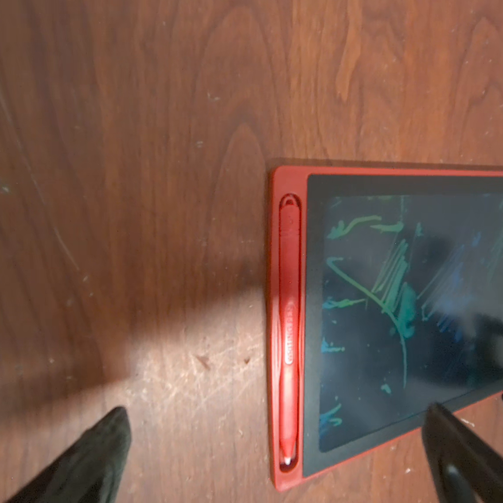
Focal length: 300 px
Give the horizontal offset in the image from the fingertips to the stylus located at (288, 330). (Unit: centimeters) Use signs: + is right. 0.4
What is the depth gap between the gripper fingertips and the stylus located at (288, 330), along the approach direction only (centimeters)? 3.8
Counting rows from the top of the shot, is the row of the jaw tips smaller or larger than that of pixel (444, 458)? smaller
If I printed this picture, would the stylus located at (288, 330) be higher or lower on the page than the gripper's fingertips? higher
